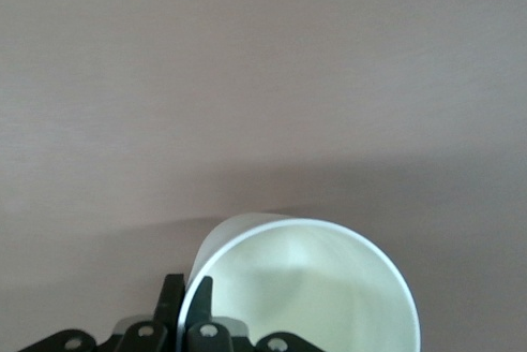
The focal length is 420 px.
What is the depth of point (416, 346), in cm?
14.0
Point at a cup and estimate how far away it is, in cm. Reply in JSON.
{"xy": [306, 277], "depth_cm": 20.3}
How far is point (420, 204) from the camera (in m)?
0.233
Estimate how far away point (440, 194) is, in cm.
23.4
